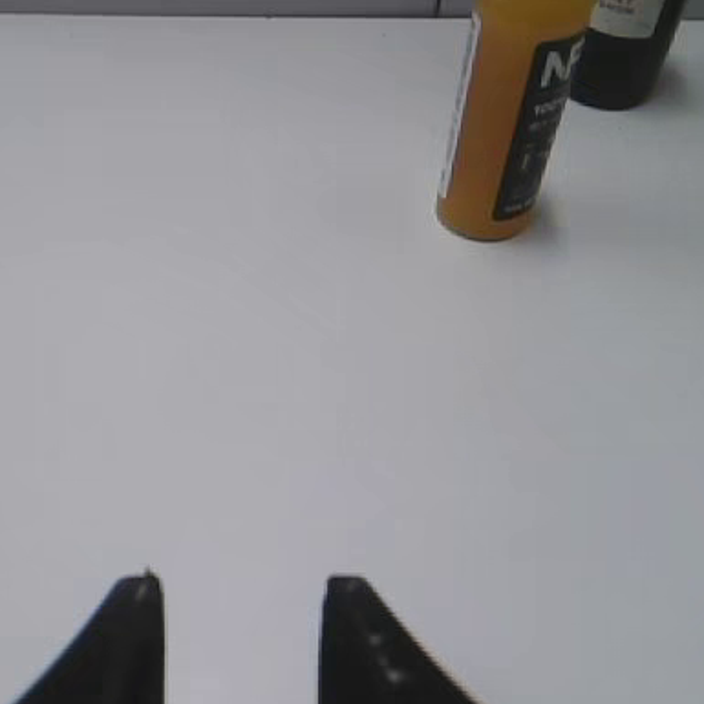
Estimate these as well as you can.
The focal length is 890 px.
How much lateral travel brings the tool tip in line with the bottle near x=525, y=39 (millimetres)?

About 121 mm to the right.

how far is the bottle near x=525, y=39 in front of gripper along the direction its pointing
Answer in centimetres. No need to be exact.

Roughly 31 cm.

